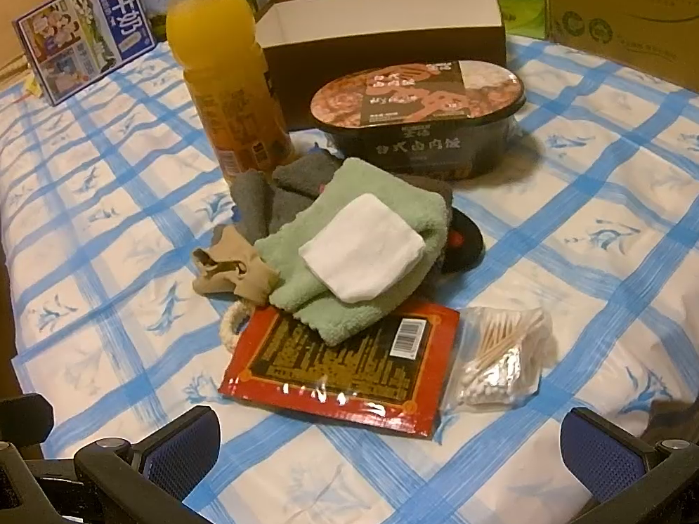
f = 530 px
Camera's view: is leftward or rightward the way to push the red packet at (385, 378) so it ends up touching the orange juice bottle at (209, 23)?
leftward
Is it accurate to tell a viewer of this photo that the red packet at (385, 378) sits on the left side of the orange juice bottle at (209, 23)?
no
